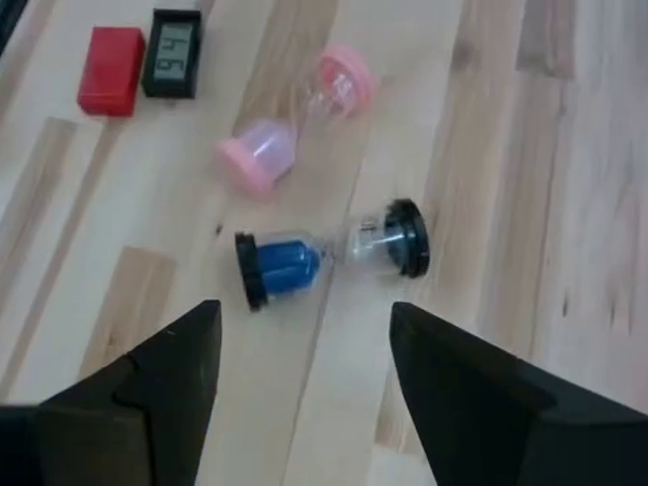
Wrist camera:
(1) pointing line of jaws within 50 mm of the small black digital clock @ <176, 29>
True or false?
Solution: False
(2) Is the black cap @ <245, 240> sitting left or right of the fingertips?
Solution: Should be left.
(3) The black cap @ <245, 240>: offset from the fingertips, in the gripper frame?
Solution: The fingertips will meet the black cap @ <245, 240> after a gripper-frame move of 2.2 cm to the left, 2.7 cm down and 12.9 cm forward.
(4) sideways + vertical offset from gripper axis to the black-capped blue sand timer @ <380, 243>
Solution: The sideways and vertical offset from the gripper's axis to the black-capped blue sand timer @ <380, 243> is 5.1 cm to the right and 2.7 cm down.
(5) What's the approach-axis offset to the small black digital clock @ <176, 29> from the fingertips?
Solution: The small black digital clock @ <176, 29> is 24.4 cm ahead.
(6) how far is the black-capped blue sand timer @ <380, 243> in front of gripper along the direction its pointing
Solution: 12.4 cm in the pointing direction.
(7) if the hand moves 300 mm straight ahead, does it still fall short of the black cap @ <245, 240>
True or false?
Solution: False
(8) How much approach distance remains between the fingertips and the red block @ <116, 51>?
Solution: That'd be 23.0 cm.
